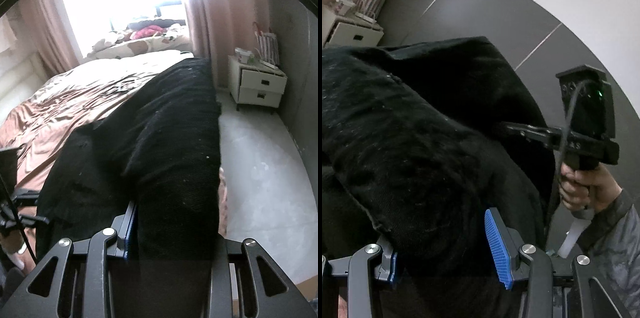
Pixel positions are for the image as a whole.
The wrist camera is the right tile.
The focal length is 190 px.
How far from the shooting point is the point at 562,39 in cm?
80.1

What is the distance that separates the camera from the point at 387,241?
7.8 cm

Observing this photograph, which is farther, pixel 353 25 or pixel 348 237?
pixel 353 25

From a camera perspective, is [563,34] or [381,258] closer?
[381,258]

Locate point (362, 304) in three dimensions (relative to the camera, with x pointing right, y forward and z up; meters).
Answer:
(-0.035, 0.038, -0.047)

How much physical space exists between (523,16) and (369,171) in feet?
3.61

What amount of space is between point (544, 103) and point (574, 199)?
2.774 ft

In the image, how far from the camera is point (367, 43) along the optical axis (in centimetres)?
87.6

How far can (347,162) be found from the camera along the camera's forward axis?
83 millimetres

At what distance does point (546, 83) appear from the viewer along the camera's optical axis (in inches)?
35.79

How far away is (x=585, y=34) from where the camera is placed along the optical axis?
0.76 meters

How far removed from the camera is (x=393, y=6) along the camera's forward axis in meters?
0.88

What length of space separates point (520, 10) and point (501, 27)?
0.16 m

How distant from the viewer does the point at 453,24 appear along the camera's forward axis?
0.89m

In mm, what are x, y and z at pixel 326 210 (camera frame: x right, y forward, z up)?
(-107, 97, -37)

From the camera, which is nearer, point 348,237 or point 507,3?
point 348,237

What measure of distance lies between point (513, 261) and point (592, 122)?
16.9 cm
